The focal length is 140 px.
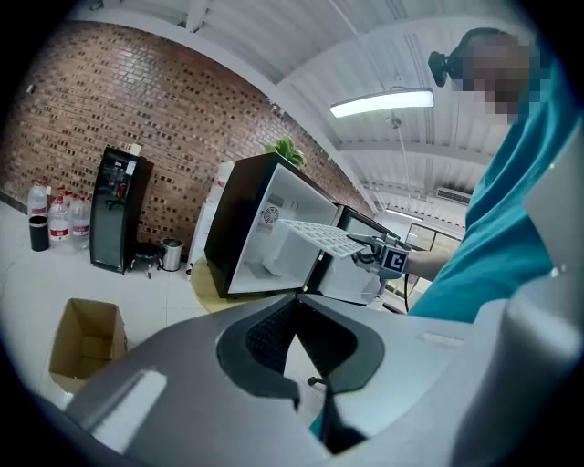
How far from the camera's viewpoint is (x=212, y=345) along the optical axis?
0.135 feet

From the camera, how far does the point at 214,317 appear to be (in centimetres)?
6.1

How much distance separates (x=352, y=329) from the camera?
5.6cm

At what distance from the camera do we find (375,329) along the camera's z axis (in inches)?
2.09

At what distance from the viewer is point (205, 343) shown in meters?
0.041

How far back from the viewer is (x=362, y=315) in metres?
0.068

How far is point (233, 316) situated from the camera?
0.066 metres

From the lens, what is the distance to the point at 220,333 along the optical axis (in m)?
0.050
